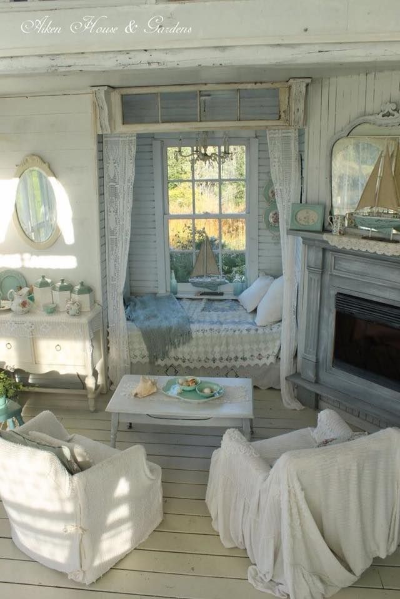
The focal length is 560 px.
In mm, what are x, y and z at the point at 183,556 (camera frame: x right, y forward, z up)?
(-100, 3395, -1548)

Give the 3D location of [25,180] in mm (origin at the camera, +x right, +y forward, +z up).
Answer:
(-1617, 5238, 1106)

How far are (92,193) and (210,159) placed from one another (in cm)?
144

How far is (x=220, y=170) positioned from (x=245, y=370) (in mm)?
2192

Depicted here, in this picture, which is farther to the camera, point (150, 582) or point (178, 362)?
point (178, 362)

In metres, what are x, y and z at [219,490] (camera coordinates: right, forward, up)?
(0.12, 3.46, -1.17)

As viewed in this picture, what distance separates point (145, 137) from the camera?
6.03 metres

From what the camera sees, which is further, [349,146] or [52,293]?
[52,293]

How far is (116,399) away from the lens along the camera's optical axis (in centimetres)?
430

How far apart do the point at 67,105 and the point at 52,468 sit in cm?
333

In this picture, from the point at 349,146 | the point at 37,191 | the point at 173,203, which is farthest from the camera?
the point at 173,203

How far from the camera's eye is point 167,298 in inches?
246

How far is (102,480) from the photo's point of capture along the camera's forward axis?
309 centimetres

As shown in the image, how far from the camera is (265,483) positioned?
9.98 feet

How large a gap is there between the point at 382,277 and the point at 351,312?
0.46 metres

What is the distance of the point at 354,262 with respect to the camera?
4.48 m

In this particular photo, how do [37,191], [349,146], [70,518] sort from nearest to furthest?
[70,518] → [349,146] → [37,191]

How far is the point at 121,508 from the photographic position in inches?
128

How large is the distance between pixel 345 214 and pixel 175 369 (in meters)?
2.22

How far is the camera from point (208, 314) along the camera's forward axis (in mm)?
5828

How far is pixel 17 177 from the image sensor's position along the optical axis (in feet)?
17.1

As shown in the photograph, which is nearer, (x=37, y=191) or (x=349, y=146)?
(x=349, y=146)

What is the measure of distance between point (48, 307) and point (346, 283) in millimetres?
2619
